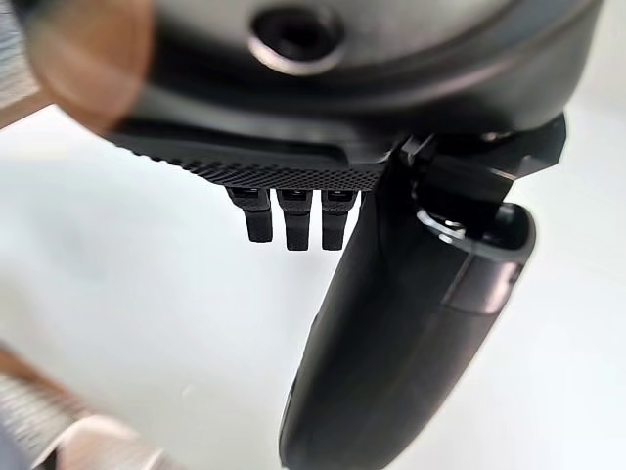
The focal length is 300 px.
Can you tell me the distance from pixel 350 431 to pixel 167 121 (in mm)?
84

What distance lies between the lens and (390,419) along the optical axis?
76 mm

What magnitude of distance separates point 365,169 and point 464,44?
0.032 metres

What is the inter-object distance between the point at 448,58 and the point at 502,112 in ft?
0.048

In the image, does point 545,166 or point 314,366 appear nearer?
point 545,166

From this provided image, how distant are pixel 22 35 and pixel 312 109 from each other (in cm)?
5.8

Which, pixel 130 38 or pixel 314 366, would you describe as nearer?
pixel 130 38

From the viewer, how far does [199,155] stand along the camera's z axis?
2.52 inches

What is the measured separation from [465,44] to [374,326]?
0.180ft

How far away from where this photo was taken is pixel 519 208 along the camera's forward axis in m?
0.063

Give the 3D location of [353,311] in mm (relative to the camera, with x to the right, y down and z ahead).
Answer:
(7, 16, 72)

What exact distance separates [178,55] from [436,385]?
83 millimetres

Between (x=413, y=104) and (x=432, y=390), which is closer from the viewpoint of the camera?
(x=413, y=104)

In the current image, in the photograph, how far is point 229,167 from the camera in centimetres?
7.2

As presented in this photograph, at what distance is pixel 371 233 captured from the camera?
0.067m

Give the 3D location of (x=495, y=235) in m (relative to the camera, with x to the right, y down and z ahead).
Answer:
(0.033, -0.002, 0.057)

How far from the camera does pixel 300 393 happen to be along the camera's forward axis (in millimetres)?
89

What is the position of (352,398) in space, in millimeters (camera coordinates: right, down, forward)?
(7, 40, 77)

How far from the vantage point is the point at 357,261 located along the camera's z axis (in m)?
0.071

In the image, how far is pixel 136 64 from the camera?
49 mm

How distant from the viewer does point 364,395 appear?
2.98 inches
